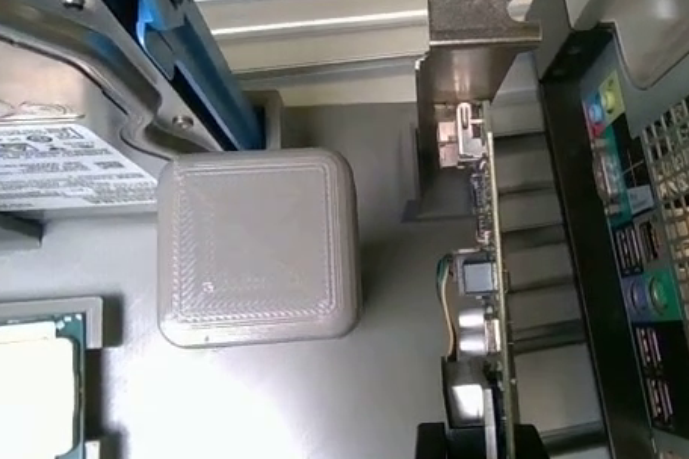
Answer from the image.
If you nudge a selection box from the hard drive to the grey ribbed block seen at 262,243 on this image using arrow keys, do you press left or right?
right
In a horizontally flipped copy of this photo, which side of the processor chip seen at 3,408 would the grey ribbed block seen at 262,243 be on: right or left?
left
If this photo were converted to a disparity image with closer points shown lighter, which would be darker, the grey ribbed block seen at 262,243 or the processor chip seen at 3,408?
the processor chip
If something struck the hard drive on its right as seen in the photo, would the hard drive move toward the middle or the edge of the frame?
the edge
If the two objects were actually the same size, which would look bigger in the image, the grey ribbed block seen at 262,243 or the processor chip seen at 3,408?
the grey ribbed block
